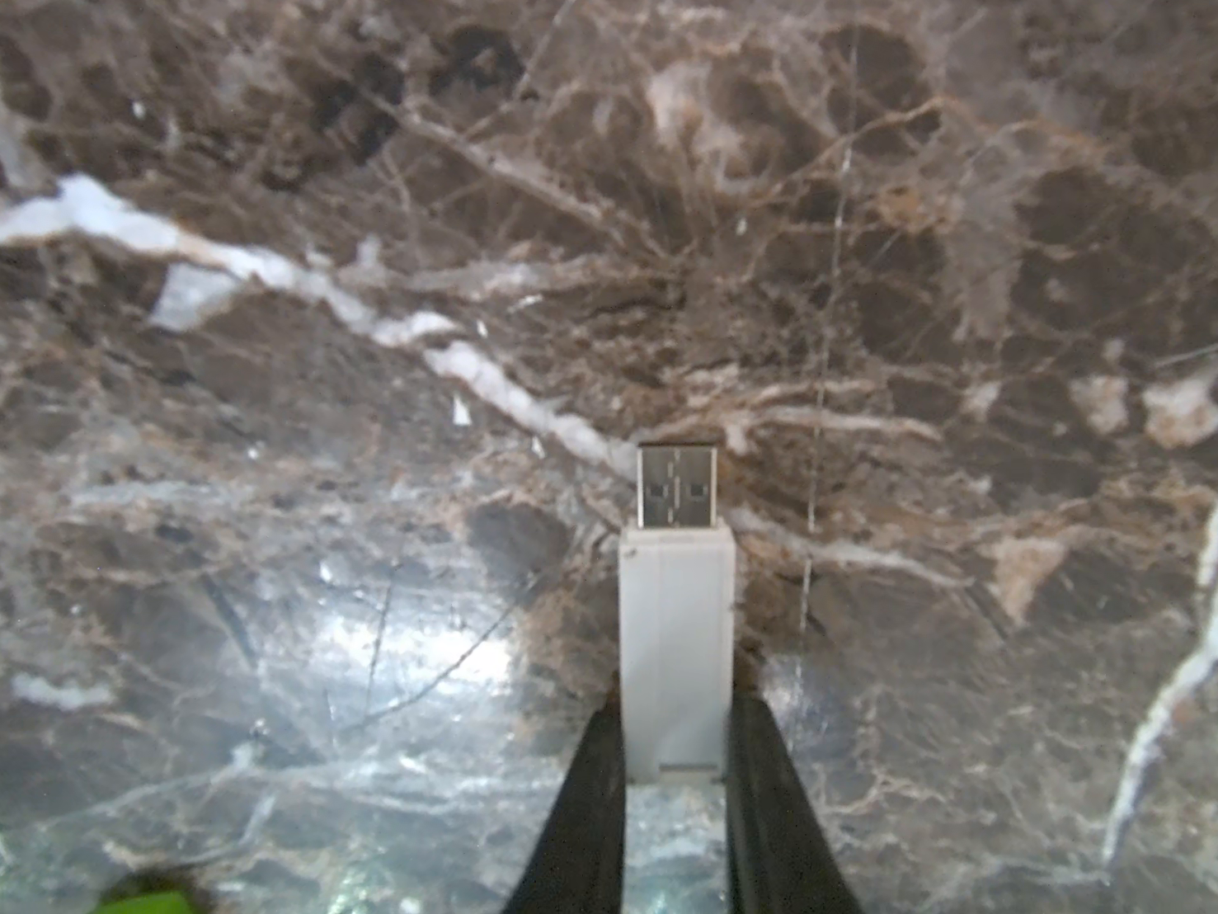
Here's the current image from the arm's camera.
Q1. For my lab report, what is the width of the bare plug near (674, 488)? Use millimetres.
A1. That'd be about 18 millimetres.

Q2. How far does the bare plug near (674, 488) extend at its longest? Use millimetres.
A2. 52 millimetres or so.

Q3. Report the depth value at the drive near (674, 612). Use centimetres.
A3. It's 8.8 centimetres away.

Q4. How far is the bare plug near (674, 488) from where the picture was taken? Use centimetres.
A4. Roughly 8.9 centimetres from the viewpoint.

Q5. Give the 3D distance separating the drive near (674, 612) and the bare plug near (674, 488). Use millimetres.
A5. Somewhere around 18 millimetres.

